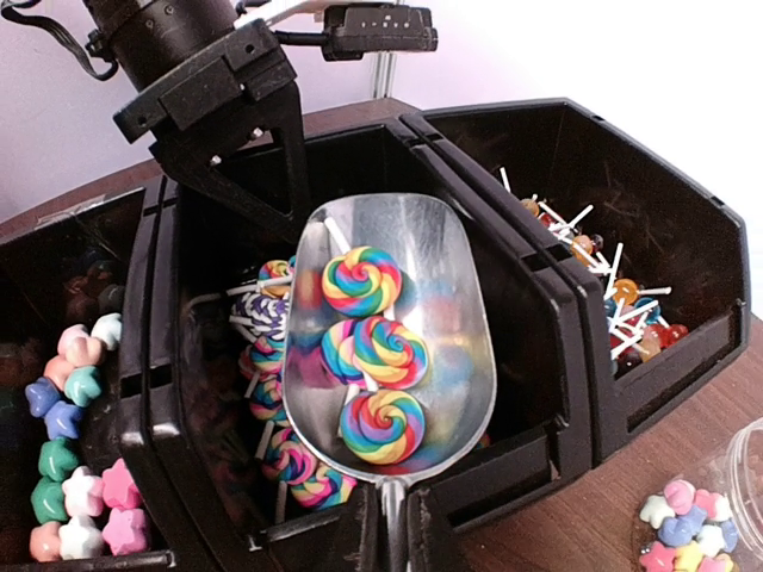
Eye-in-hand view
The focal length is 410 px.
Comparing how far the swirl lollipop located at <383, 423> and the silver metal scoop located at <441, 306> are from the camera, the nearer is the swirl lollipop.
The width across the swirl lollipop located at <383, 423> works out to 0.022 m.
